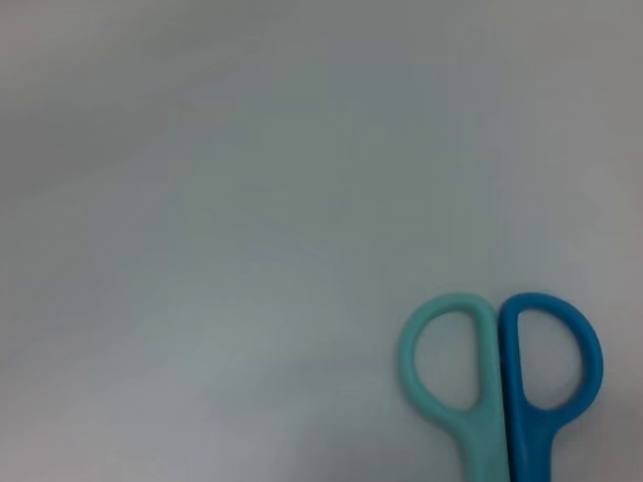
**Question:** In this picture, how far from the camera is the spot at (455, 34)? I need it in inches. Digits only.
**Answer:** 9.2

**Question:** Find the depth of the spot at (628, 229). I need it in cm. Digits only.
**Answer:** 21.6

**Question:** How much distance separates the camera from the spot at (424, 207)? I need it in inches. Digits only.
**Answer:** 8.6

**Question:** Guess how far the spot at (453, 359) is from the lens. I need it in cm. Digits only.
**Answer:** 20.4

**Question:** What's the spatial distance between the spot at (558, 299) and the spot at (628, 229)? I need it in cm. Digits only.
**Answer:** 3.2

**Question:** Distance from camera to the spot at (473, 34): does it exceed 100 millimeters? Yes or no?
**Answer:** yes

